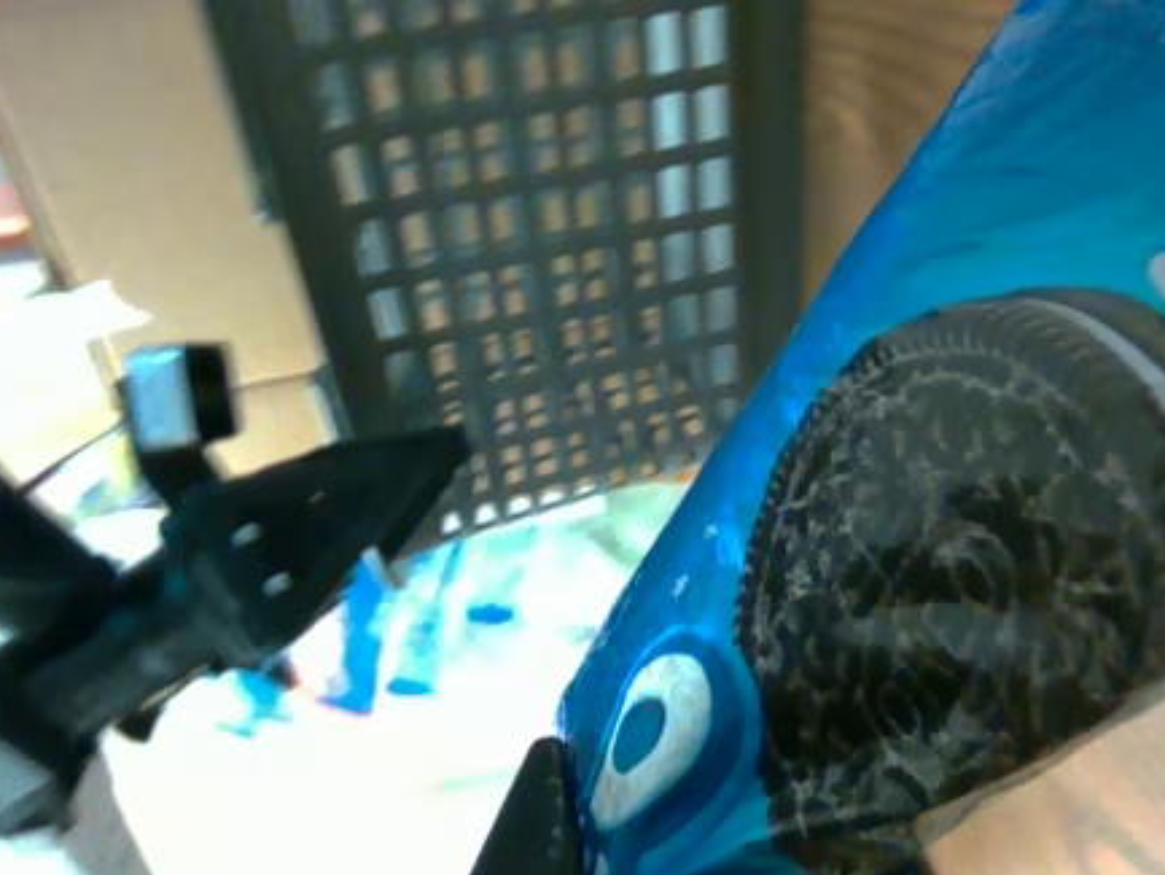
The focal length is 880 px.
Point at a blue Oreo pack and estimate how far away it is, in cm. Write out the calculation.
Position in the image: (1104, 429)
Edge pixels: (861, 234), (1150, 698)
Apparent size = sqrt((1150 - 861)^2 + (698 - 234)^2) = 547 px
True size: about 4.3 cm
Distance = focal length * true size / apparent size = 880 * 4.3 / 547 = 6.9 cm
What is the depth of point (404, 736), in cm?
109.8
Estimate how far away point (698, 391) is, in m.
0.531
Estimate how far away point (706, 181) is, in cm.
46.3
